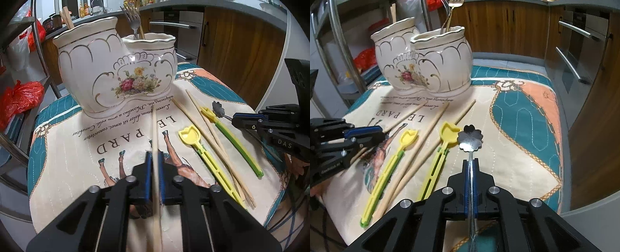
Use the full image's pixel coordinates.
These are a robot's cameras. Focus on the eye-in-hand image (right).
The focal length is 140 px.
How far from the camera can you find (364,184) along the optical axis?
123 mm

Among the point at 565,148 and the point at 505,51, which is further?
the point at 505,51

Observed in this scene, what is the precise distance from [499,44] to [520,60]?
293mm

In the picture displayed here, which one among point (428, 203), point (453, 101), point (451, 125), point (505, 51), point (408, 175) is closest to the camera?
point (428, 203)

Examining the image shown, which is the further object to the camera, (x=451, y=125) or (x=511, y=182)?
(x=451, y=125)

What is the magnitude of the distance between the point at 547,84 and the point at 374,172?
29.9 cm

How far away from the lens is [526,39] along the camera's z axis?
1114 millimetres

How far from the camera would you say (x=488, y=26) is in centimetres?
115.9

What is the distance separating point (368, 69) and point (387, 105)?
408mm

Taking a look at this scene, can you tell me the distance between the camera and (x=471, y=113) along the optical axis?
17.7 cm

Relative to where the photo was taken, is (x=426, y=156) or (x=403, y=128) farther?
(x=403, y=128)

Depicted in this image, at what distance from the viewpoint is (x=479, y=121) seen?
16.6 cm

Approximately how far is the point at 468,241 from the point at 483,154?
86mm

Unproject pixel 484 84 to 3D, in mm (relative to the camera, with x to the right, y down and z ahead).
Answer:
(33, -70, 220)

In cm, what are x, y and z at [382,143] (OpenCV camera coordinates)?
(-11.6, 2.3, 16.5)

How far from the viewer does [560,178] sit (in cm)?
10.5

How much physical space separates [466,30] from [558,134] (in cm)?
157.7

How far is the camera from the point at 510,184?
109mm

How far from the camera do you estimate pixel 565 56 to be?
1.911ft

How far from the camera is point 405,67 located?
181mm

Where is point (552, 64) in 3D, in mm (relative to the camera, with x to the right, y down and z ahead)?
(755, -542, 918)

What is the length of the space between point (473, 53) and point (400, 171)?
1.644m

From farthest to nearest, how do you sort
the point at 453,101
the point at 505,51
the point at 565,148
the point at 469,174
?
the point at 505,51 > the point at 565,148 > the point at 453,101 > the point at 469,174
